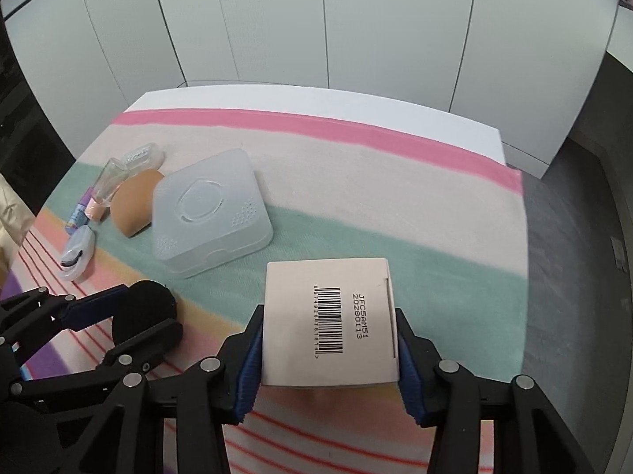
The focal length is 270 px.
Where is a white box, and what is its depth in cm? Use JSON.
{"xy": [328, 312], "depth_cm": 9.7}
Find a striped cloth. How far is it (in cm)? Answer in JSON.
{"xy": [321, 461], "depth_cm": 10.6}
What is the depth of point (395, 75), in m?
0.78
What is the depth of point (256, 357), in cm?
8.6
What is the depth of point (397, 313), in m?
0.11
